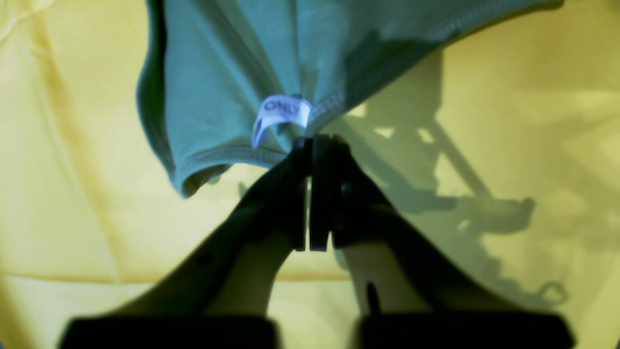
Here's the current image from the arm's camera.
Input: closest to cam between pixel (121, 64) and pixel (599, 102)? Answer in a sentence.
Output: Pixel (121, 64) and pixel (599, 102) differ in depth, and the closer of them is pixel (599, 102).
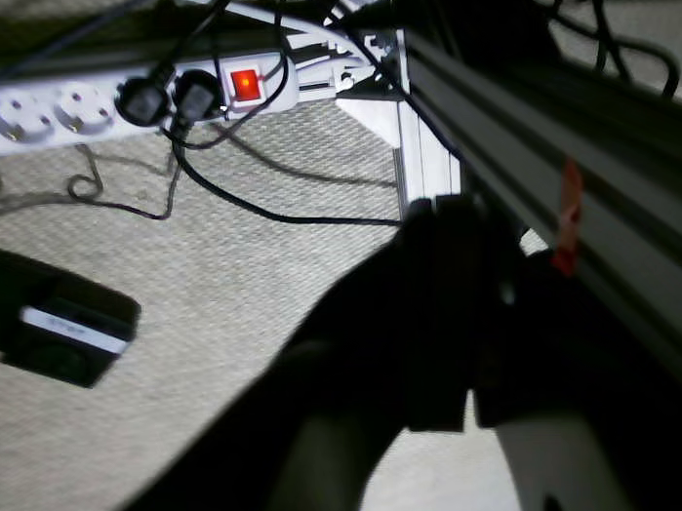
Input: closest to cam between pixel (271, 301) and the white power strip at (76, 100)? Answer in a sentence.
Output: Pixel (271, 301) and the white power strip at (76, 100) differ in depth, and the closer of them is the white power strip at (76, 100).
